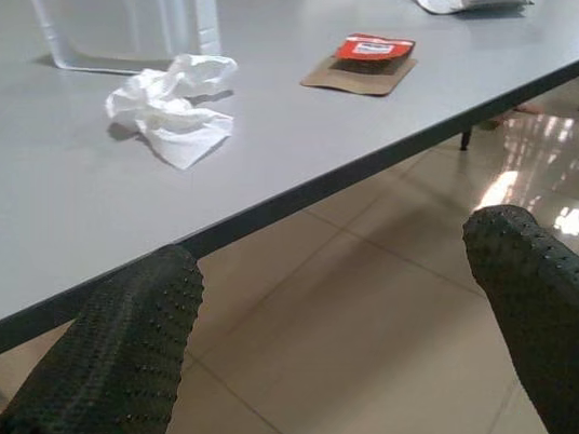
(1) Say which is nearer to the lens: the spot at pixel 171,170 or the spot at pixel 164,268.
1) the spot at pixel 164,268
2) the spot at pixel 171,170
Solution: 1) the spot at pixel 164,268
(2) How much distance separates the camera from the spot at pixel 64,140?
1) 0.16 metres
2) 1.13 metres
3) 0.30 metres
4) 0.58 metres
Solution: 3) 0.30 metres
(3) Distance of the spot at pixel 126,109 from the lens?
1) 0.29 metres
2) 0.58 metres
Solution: 1) 0.29 metres
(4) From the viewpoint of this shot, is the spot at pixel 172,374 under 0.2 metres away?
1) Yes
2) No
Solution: 1) Yes
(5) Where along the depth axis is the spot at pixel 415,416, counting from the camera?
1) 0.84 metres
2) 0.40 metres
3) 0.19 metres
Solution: 1) 0.84 metres
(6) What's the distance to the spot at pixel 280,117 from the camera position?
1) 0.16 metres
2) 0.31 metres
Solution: 2) 0.31 metres
